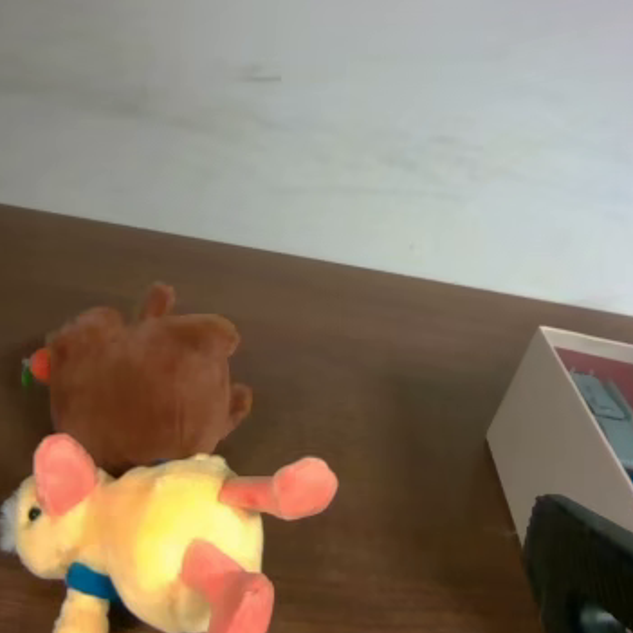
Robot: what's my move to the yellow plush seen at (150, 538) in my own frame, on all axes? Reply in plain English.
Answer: The move that takes the tool tip to the yellow plush seen at (150, 538), in its own frame, is 0.038 meters left, 0.097 meters down and 0.090 meters forward.
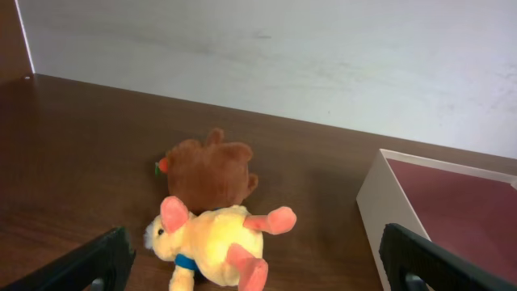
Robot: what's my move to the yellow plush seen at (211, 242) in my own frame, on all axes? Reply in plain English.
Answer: The move that takes the tool tip to the yellow plush seen at (211, 242), in its own frame, is 0.040 meters left, 0.097 meters down and 0.091 meters forward.
